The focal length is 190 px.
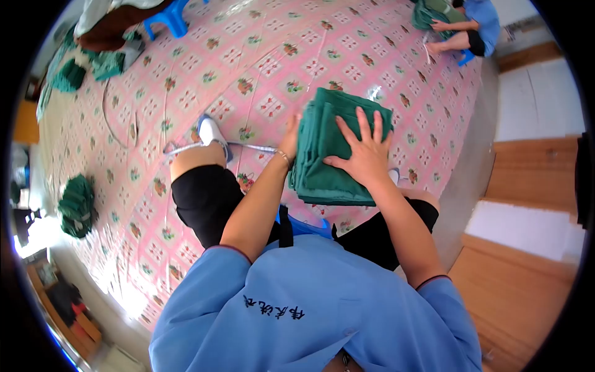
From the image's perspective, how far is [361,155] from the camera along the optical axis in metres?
0.37

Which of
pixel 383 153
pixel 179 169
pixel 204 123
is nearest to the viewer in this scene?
pixel 179 169

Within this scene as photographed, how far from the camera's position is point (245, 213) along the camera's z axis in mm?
334

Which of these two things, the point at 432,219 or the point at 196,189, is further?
the point at 432,219

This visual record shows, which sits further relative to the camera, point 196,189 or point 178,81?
point 178,81

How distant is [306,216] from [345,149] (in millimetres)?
474

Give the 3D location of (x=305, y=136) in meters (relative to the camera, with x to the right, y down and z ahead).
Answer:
(0.009, -0.089, 0.375)

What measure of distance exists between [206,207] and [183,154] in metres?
0.12

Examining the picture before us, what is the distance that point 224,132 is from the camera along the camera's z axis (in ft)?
2.41

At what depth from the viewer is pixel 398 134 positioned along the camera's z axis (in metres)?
0.87

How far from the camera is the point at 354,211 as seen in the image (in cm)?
84.5

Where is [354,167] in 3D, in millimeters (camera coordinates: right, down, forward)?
(107, -27, 374)

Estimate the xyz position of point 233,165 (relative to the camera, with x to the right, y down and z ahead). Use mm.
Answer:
(-278, -62, 746)

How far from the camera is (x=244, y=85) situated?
73.5cm

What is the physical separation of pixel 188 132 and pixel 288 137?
0.56 m

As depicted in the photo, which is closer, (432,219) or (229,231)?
(229,231)

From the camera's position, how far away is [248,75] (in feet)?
2.42

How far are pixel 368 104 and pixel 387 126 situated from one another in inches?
2.54

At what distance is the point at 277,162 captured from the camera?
384 millimetres

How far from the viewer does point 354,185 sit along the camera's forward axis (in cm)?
38.4

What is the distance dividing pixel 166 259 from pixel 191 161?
2.399 feet

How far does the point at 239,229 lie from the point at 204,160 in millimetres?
149

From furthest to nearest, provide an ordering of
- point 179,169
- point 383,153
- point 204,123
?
point 204,123 > point 383,153 > point 179,169
